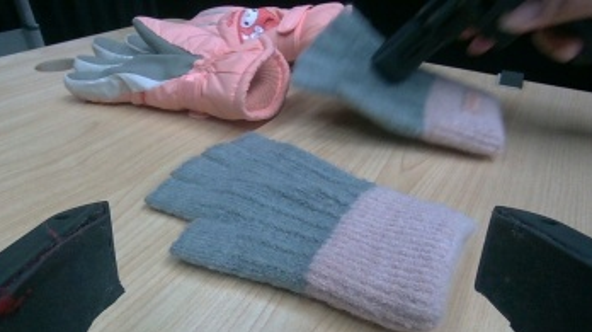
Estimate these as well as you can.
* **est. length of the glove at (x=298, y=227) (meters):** 0.15
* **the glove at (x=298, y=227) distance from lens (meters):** 0.18
